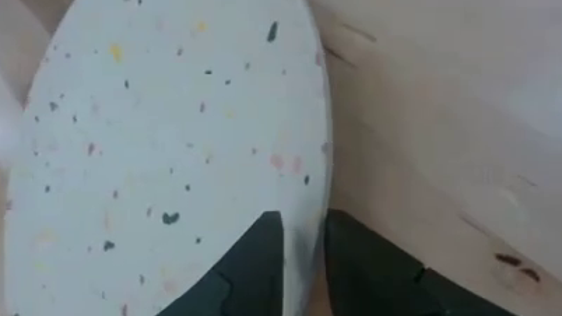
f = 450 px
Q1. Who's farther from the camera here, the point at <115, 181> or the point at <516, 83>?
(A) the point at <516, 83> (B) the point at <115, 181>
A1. (B) the point at <115, 181>

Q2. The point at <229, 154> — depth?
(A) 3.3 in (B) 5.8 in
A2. (B) 5.8 in

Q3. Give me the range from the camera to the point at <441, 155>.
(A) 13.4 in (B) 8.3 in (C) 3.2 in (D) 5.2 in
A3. (D) 5.2 in

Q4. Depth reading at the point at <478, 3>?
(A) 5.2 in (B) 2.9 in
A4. (A) 5.2 in

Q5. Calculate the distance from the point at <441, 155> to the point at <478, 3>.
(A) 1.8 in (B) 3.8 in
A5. (A) 1.8 in

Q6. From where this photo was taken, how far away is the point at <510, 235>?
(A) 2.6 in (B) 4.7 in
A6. (B) 4.7 in

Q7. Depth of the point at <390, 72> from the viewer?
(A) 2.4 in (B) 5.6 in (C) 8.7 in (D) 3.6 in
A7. (B) 5.6 in

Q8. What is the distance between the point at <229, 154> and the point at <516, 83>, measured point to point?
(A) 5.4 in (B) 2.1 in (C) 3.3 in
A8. (C) 3.3 in

